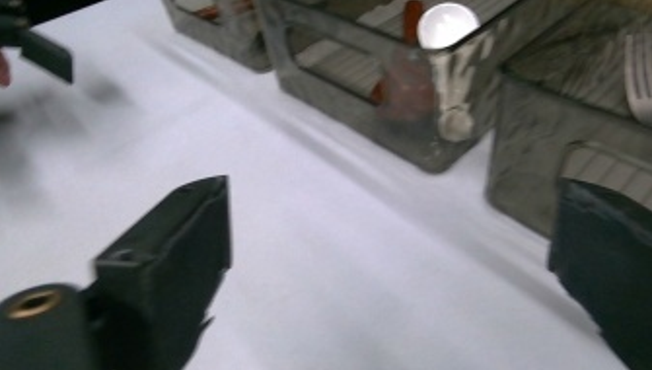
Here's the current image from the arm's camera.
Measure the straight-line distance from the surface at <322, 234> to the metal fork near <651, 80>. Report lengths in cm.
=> 22.4 cm
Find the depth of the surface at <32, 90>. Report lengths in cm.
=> 38.1 cm
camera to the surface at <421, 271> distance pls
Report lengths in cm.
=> 19.2 cm
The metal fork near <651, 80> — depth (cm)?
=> 24.7 cm
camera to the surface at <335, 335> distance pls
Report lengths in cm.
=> 17.9 cm
